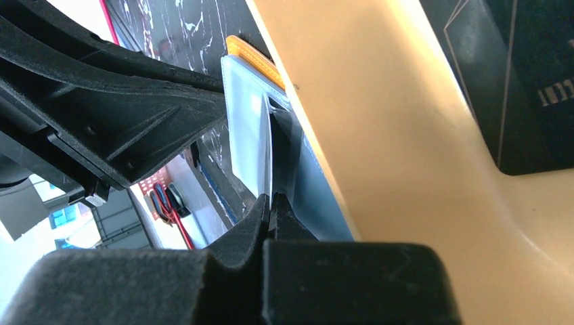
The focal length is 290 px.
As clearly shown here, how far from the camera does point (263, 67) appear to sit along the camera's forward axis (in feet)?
0.466

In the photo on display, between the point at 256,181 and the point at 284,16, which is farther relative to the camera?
the point at 256,181

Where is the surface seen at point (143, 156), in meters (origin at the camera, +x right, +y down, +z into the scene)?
(-0.089, -0.005, 0.179)

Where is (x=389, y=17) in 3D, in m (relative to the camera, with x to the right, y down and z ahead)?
(0.024, -0.035, 0.069)

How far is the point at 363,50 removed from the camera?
2.54 inches

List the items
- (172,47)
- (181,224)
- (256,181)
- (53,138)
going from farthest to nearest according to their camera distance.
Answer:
1. (181,224)
2. (172,47)
3. (256,181)
4. (53,138)

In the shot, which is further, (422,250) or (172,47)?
(172,47)

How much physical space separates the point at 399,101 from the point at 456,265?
39 mm

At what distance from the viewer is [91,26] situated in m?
0.397

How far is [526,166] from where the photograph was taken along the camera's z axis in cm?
6.2

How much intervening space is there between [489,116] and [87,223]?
279.9 cm

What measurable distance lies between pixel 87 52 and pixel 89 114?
0.033 meters

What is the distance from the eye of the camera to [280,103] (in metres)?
0.135

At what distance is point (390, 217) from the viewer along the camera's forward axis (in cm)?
6.2

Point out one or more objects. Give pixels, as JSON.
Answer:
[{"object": "limp clear sleeve", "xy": [247, 128]}]

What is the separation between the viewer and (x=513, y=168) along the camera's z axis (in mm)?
65

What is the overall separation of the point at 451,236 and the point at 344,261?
0.046m

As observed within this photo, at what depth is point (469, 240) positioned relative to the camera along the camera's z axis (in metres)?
0.067
